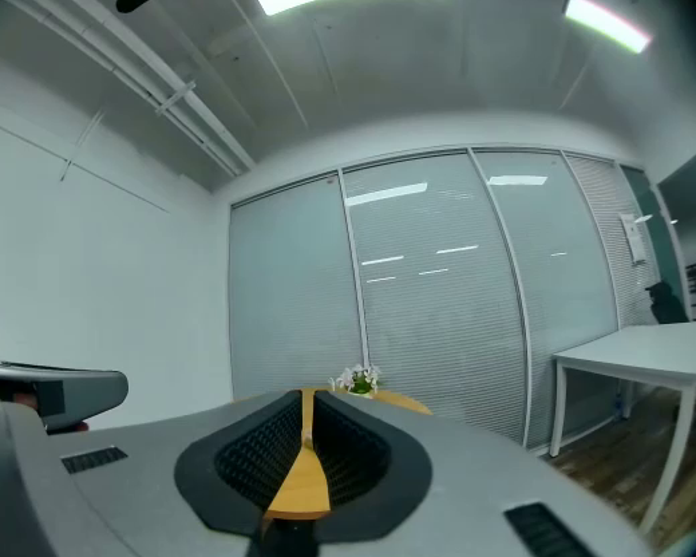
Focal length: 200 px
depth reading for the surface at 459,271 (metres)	1.26
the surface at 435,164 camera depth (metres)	1.43
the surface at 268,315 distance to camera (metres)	1.35
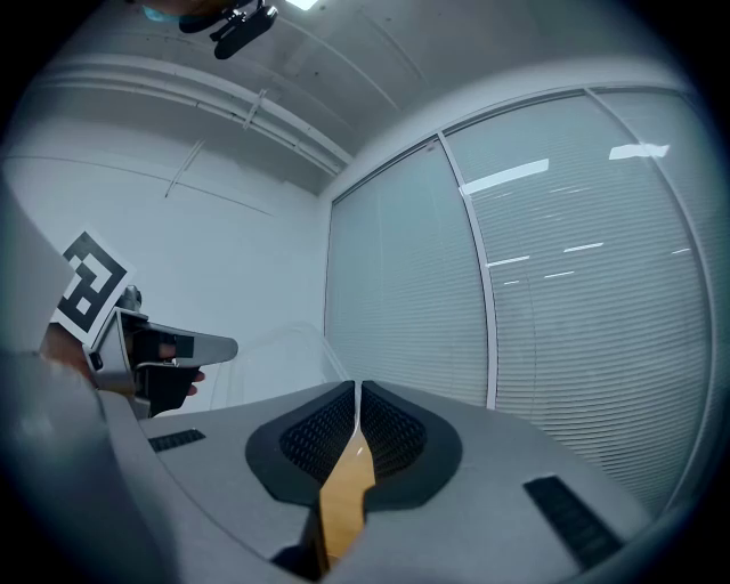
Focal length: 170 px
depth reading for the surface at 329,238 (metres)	1.35
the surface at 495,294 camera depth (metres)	0.57
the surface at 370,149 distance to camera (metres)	1.18
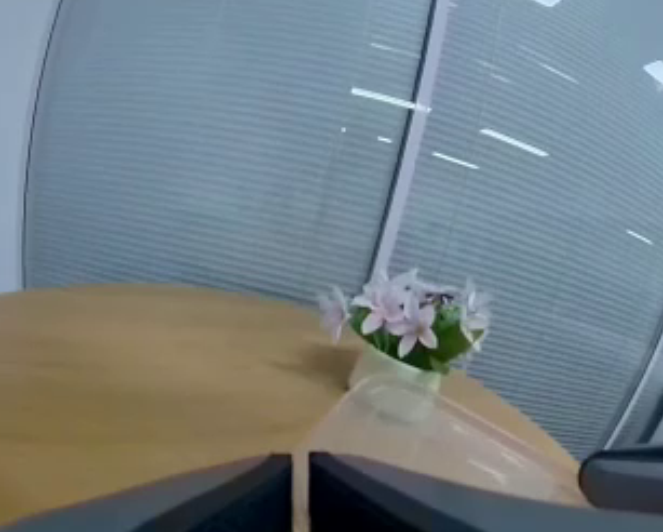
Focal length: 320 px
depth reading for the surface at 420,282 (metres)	0.46
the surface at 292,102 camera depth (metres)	0.73
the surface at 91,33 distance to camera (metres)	0.64
